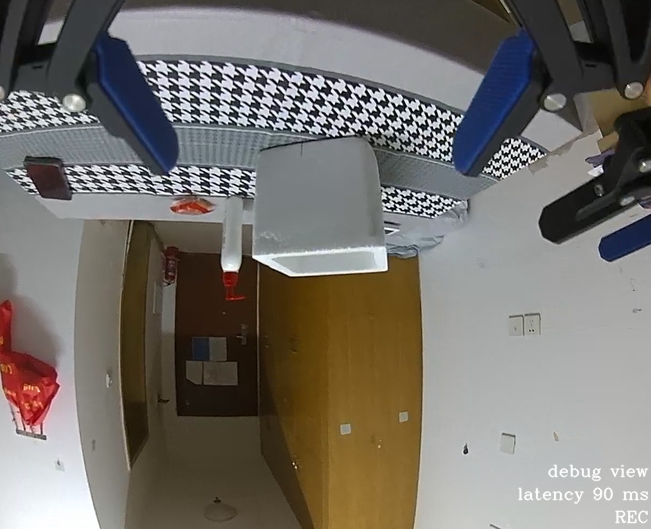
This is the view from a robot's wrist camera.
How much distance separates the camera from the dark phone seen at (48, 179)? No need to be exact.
0.4 m
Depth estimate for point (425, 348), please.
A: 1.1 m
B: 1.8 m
B
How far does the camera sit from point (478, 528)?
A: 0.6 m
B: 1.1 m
B
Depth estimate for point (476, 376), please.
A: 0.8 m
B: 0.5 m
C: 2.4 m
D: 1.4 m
D
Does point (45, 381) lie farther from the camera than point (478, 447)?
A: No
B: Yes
A
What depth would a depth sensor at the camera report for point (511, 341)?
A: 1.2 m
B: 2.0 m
A
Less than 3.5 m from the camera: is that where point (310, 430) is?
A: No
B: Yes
B
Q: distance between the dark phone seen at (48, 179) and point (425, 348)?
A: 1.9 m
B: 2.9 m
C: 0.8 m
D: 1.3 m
A
